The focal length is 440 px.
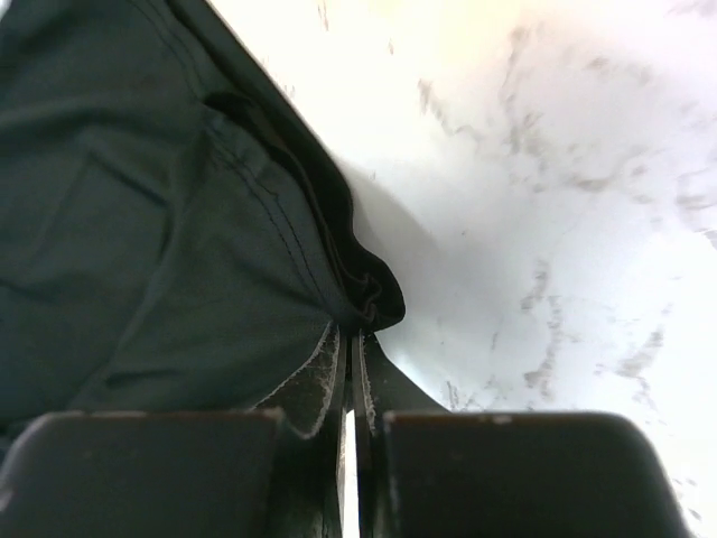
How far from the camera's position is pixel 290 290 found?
17.9 cm

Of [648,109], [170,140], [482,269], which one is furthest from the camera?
[170,140]

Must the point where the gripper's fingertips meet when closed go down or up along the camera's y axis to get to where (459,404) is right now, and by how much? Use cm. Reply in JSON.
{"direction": "down", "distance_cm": 2.6}

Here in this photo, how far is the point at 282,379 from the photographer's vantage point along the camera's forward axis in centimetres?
18.7

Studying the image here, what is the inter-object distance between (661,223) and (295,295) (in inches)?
4.96

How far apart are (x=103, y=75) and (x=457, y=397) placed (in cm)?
21.8

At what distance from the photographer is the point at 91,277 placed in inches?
8.95

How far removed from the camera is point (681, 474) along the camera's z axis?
12.2 centimetres

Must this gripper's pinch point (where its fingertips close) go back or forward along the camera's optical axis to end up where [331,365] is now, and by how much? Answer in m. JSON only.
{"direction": "back", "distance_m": 0.047}

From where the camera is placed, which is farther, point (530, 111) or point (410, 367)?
point (410, 367)

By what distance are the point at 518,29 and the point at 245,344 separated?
15.4 centimetres

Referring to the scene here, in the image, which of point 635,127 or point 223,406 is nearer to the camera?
point 635,127

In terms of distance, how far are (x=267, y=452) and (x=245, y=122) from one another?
16.9 cm

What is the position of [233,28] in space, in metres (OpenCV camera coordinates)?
(-0.051, -0.101, 0.181)

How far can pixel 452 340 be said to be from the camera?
0.151 m

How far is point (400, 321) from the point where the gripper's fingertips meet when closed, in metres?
0.020

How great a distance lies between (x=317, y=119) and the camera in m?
0.166

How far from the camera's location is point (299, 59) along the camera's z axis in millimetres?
167

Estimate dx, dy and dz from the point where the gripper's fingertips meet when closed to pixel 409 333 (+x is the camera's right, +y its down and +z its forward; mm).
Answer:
(21, 2, 10)

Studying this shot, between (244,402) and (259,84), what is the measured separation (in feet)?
0.449

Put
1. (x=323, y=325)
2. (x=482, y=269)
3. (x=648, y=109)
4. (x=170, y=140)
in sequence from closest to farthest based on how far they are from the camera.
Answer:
(x=648, y=109)
(x=482, y=269)
(x=323, y=325)
(x=170, y=140)

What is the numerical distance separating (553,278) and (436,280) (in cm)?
3.7

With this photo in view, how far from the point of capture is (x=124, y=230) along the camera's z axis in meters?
0.216

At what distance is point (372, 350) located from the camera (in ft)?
0.374

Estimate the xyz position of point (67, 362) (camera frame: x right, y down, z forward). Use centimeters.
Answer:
(-16.1, 5.2, 24.1)

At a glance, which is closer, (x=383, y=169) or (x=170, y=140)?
(x=383, y=169)

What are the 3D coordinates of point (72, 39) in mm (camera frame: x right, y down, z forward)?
(-142, -115, 217)
